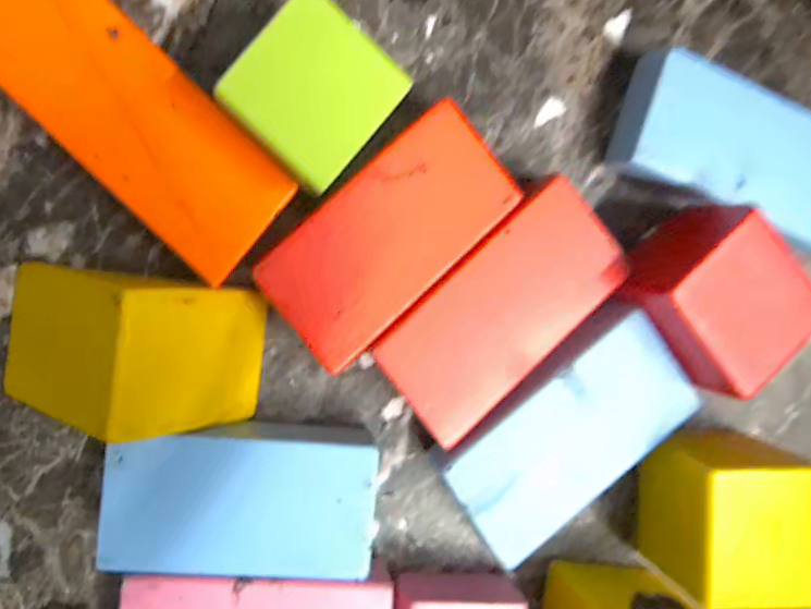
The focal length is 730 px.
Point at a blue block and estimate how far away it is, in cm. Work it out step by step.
Position in the image: (236, 502)
Edge pixels: (101, 495), (374, 504)
Size in the image = sqrt((374 - 101)^2 + (504 - 495)^2) = 273 px
Physical size: about 5.9 cm
Distance = focal length * physical size / size in the image = 730 * 5.9 / 273 = 15.8 cm
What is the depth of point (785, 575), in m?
0.16
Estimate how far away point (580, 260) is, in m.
0.17
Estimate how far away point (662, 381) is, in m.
0.17
